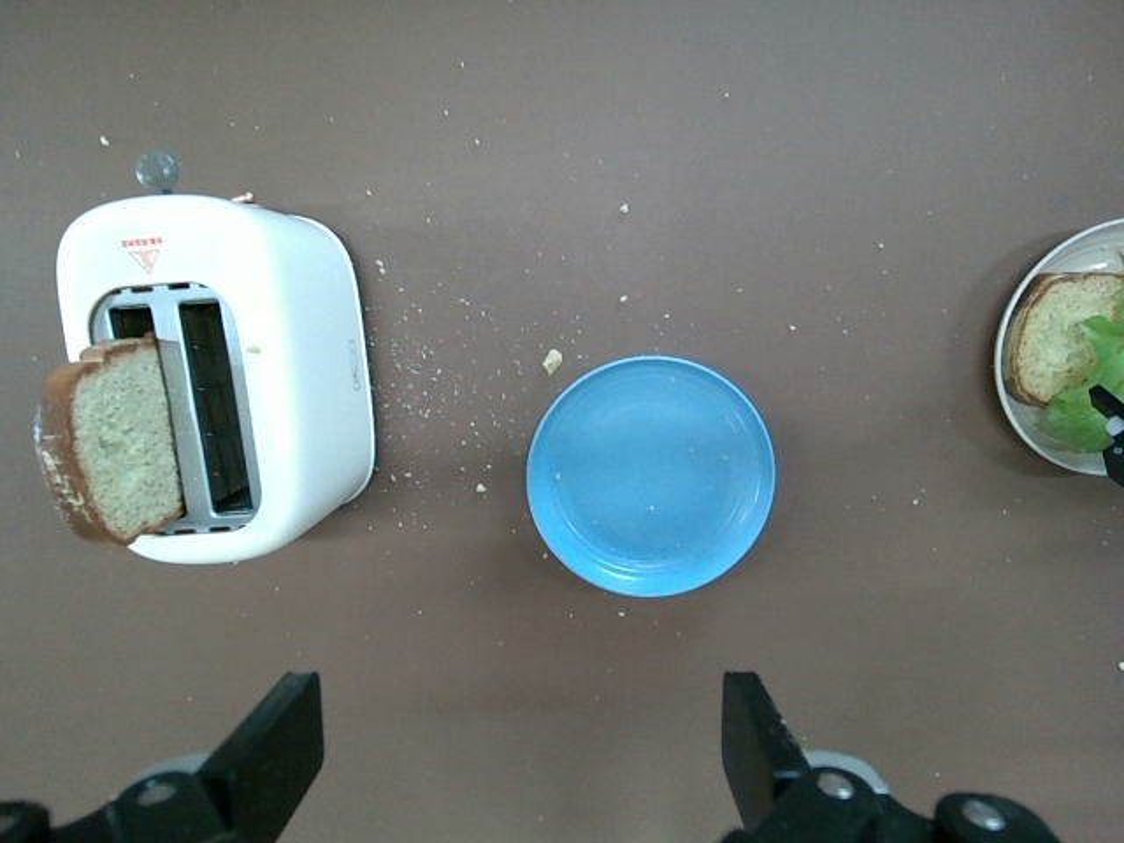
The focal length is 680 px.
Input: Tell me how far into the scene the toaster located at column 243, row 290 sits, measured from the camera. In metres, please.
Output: The camera is 0.386 m from the toaster located at column 243, row 290.
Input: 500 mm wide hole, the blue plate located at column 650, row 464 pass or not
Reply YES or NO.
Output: YES
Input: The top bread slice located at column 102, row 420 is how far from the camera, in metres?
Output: Close to 0.350 m.
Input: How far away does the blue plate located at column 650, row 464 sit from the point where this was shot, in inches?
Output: The camera is 21.9 in from the blue plate located at column 650, row 464.
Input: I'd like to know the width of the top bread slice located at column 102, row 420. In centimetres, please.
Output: My estimate is 7.7 cm.
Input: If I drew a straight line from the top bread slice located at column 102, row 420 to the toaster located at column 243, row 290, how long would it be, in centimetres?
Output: My estimate is 10.0 cm.
